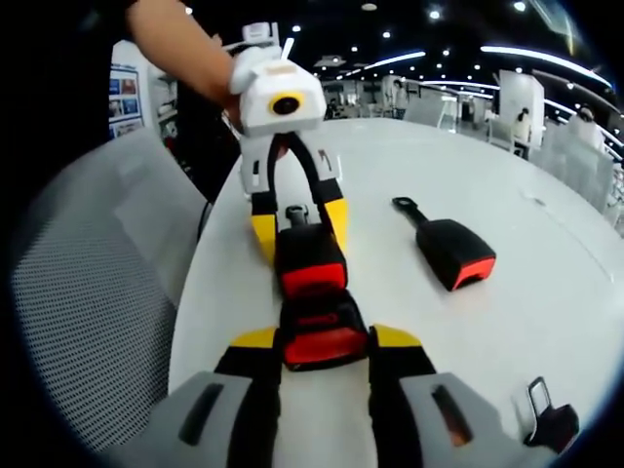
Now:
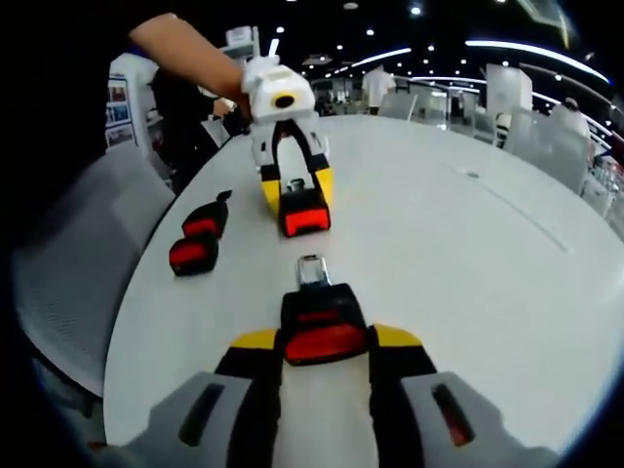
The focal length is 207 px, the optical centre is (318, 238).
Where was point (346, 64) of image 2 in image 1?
[359, 67]
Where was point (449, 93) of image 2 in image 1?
[460, 97]
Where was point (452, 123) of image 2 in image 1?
[463, 128]
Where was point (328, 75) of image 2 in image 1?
[339, 77]
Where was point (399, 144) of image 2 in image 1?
[457, 158]
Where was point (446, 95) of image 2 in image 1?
[456, 99]
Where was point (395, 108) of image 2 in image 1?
[420, 114]
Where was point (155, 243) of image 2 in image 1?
[199, 283]
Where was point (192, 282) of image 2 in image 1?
[329, 376]
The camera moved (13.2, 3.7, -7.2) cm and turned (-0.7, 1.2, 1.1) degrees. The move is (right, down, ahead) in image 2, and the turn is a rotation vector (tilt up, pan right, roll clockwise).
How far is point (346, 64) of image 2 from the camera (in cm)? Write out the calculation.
Match in image 1: (359, 67)
Lens distortion: too large to triangulate
Depth ≈ 449.0 cm
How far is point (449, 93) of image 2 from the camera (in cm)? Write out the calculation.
Match in image 1: (460, 97)
Lens distortion: too large to triangulate
Depth ≈ 377.8 cm
